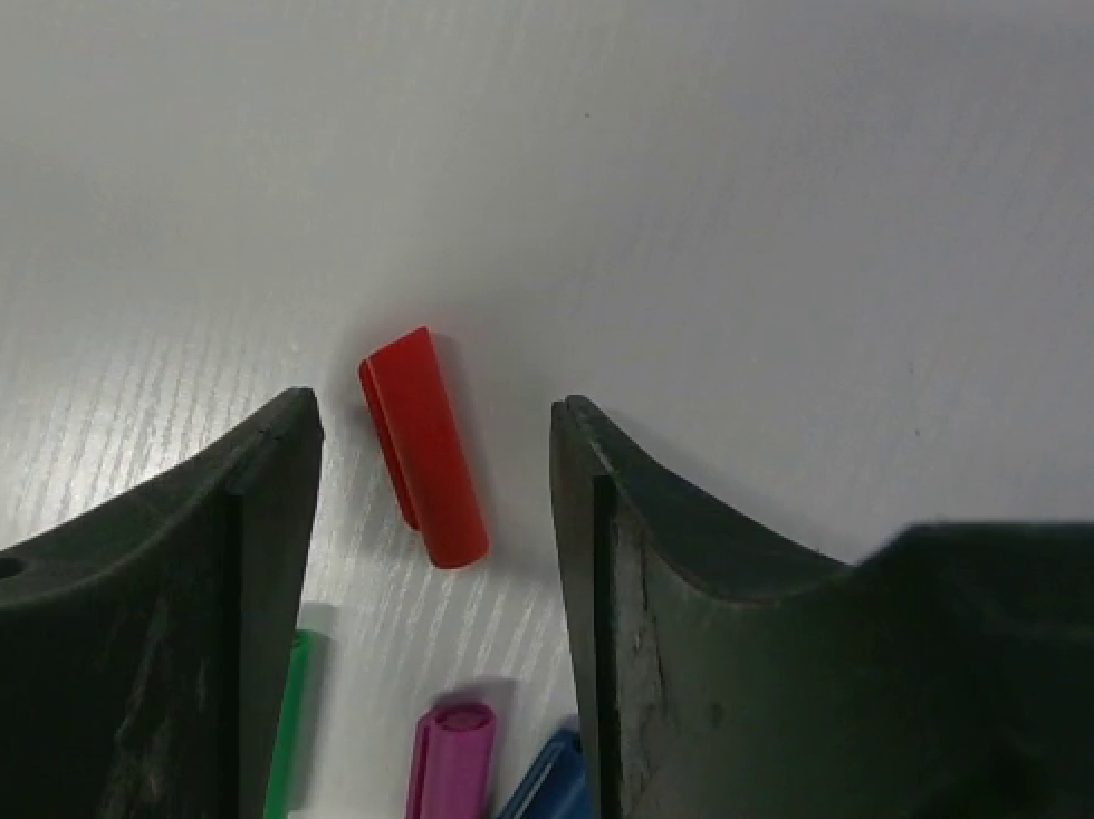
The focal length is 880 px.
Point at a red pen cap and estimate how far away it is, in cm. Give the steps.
Pixel: (402, 387)
Opposite edges: (391, 343), (455, 564)
Span in pixels = √((455 − 391)² + (564 − 343)²) = 230 px
Physical span ≈ 4.1 cm
Distance from the camera = focal length × physical span / span in pixels = 880 × 4.1 / 230 = 15.7 cm
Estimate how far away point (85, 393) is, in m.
0.164
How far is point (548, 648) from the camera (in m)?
0.163
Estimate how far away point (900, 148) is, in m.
0.146
